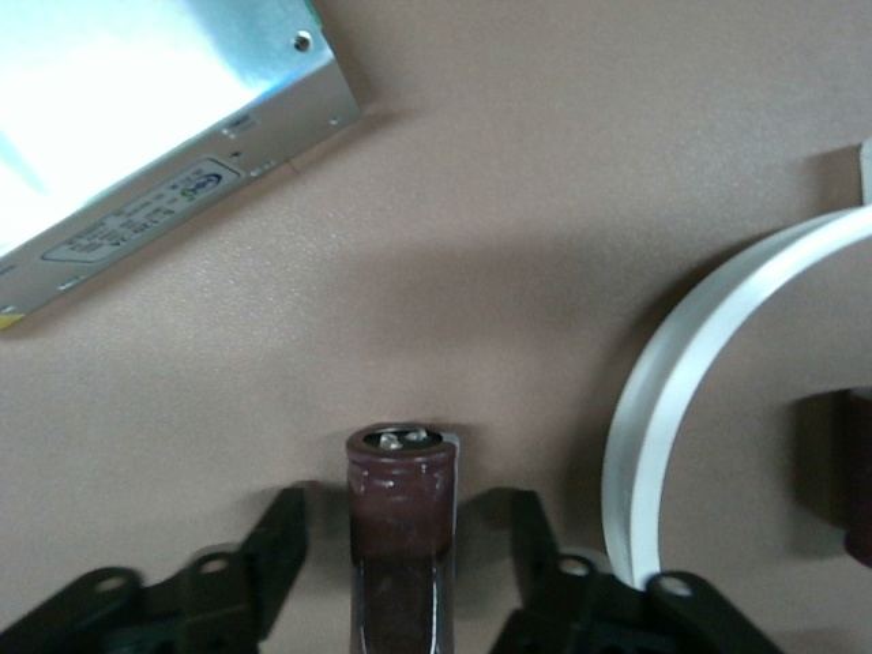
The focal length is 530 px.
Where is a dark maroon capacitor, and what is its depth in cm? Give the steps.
Position in the image: (401, 466)
Edges: (352, 540), (453, 540)
Span in the image = 453 - 352 = 101 px
True span ≈ 2.6 cm
Depth = focal length * true span / span in the image = 530 * 2.6 / 101 = 13.6 cm
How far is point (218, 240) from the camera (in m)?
0.151
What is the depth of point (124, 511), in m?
0.158
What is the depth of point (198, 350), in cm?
15.3
